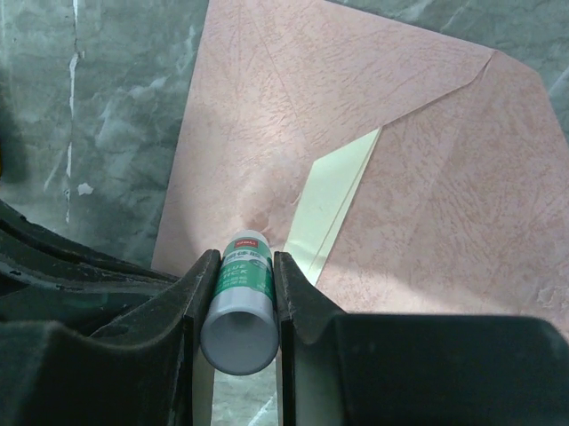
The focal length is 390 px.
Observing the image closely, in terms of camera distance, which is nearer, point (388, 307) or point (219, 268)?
point (219, 268)

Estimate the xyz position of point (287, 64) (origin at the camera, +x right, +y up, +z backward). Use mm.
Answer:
(1, 61, -157)

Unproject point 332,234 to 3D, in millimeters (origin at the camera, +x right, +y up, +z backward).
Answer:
(21, -10, -173)

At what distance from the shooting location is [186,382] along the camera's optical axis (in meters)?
0.08

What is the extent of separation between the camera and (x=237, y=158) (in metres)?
0.17

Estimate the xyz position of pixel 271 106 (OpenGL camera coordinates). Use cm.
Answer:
(-0.6, 4.5, -16.2)

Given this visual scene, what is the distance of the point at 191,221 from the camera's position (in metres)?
0.18

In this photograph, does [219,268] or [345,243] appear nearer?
[219,268]

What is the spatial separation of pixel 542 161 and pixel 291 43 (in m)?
0.11

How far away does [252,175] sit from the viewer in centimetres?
17.1

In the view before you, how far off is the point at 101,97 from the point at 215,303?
123 millimetres

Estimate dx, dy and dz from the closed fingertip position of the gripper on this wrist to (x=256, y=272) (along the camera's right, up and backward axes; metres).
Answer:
(0.004, 0.000, 0.031)

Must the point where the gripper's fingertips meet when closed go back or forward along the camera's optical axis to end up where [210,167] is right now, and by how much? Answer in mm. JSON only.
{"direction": "forward", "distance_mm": 24}

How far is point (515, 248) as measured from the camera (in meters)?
0.17

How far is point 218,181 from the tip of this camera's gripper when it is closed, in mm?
44

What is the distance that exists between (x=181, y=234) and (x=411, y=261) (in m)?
0.11

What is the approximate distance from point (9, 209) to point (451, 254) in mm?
174

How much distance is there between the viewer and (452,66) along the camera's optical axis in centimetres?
15.0

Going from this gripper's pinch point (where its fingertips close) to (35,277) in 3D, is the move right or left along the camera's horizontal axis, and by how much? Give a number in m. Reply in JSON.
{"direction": "left", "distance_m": 0.062}

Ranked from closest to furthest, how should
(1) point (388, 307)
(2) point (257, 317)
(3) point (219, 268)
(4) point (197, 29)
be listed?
(2) point (257, 317), (3) point (219, 268), (4) point (197, 29), (1) point (388, 307)

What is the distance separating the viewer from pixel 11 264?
4.11 inches

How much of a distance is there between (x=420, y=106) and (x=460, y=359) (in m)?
0.14

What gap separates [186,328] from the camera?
81 mm

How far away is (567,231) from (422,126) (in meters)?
0.07

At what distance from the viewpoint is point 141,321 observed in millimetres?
79

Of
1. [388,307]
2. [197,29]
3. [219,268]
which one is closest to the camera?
[219,268]
